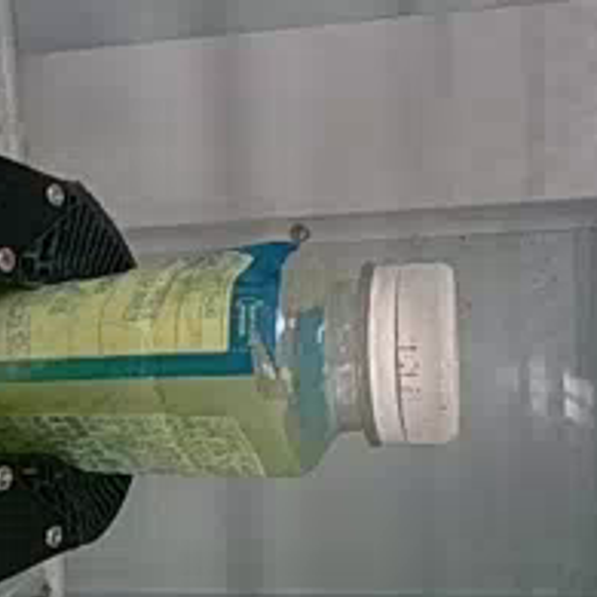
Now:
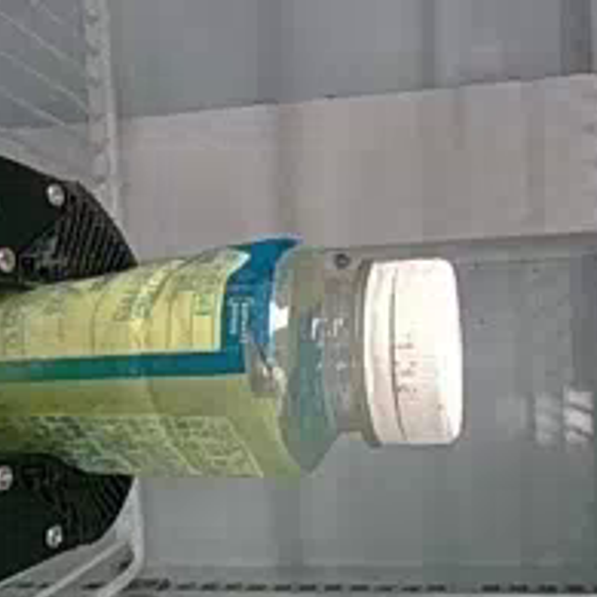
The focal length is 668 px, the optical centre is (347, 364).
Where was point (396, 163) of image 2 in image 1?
[362, 112]
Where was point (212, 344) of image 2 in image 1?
moved
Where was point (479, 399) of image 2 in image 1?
[463, 401]
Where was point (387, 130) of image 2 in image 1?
[351, 70]
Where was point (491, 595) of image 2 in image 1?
out of view
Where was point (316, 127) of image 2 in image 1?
[264, 66]
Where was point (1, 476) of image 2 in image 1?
on the gripper
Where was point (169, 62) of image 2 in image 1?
out of view
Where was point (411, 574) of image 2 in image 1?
out of view
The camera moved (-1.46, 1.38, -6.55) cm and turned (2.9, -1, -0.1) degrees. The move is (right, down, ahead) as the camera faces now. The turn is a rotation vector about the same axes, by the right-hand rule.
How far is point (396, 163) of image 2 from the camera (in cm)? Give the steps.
Match in image 1: (362, 112)
Lens distortion: small
Without the rotation = (362, 112) rotated by (-2.9, 1, 0.1) degrees = (374, 150)
Shift in x = 374 - 396 = -22 px
Pixels from centre = 374 - 347 = 27 px
Depth = (focal length * move right - pixels from centre * move ahead) / shift = (668 * (-1.46) - 27 * (-6.55)) / (-22) = (-975.28 - (-176.85)) / (-22) = -798.43 / (-22) = 36.3 cm
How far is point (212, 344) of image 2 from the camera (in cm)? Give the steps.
Match in image 1: it moved, so can't triangulate
Estimated depth ~ 14.0 cm
